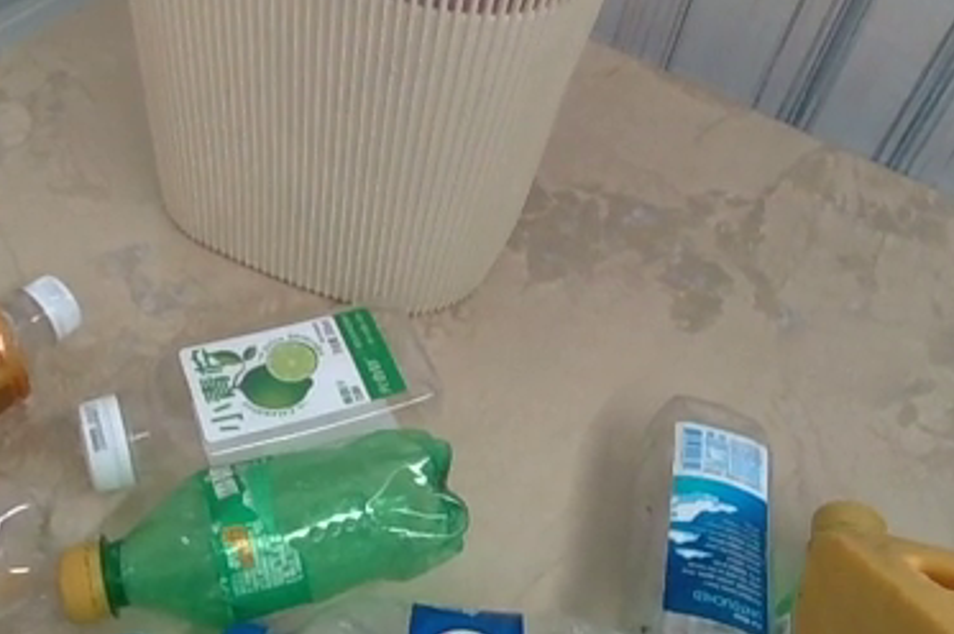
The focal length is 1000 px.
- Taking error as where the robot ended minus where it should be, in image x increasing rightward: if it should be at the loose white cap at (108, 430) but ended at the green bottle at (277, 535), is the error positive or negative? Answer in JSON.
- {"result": "positive"}
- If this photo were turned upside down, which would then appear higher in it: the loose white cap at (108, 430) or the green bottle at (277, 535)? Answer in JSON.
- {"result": "the green bottle"}
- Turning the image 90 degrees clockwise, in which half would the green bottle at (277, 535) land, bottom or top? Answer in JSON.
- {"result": "top"}
